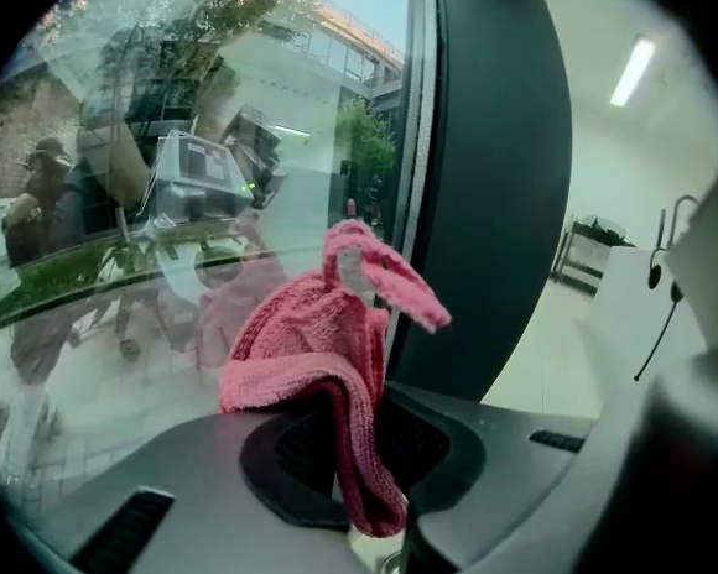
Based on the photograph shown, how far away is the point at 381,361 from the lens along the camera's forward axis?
0.084m

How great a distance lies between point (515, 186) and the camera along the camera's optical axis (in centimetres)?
10.1

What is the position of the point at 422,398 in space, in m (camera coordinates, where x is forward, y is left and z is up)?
(0.069, -0.027, -0.047)

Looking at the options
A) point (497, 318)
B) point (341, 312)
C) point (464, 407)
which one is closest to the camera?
point (464, 407)

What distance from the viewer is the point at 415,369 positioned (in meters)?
0.179

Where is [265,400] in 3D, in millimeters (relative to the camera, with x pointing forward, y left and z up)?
(59, 35, -42)

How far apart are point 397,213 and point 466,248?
6.2 centimetres

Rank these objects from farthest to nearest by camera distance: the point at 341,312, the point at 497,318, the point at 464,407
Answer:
the point at 497,318
the point at 341,312
the point at 464,407

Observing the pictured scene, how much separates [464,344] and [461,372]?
31mm

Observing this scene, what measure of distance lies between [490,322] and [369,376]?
116 millimetres

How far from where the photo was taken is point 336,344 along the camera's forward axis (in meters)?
0.079

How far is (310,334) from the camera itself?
0.258 ft

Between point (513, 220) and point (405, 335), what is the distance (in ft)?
0.442

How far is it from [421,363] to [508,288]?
105 mm

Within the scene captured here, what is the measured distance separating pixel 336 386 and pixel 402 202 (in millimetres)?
144

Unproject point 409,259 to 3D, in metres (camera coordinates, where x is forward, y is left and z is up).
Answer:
(0.156, -0.043, 0.024)

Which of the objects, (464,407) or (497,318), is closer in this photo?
(464,407)

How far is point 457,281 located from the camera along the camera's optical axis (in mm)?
140

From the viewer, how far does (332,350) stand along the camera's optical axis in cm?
8.0

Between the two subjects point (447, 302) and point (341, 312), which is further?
point (447, 302)

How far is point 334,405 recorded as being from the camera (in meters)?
0.072

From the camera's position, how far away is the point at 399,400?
0.235ft
